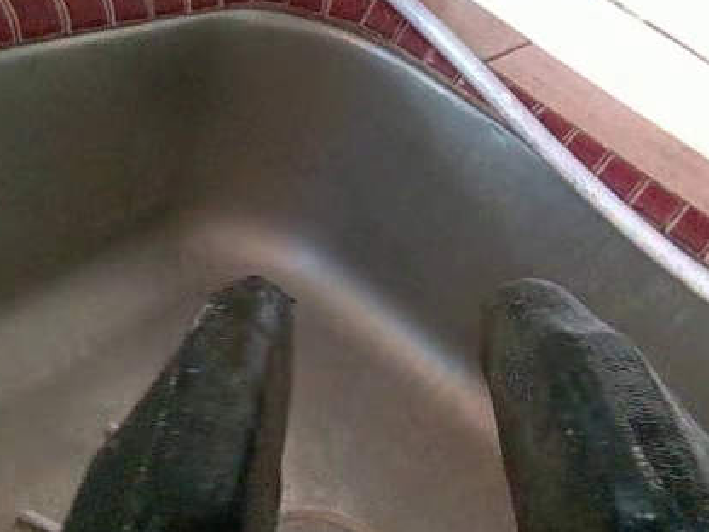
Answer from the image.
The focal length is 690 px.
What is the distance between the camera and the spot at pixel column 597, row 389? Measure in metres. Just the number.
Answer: 0.067
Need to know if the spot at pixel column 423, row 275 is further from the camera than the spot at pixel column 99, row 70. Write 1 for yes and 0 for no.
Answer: 1
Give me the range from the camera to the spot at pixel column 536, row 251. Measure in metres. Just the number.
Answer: 0.311
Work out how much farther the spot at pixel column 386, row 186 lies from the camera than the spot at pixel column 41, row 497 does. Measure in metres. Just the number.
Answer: 0.067
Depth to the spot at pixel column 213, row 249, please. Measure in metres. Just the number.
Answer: 0.369
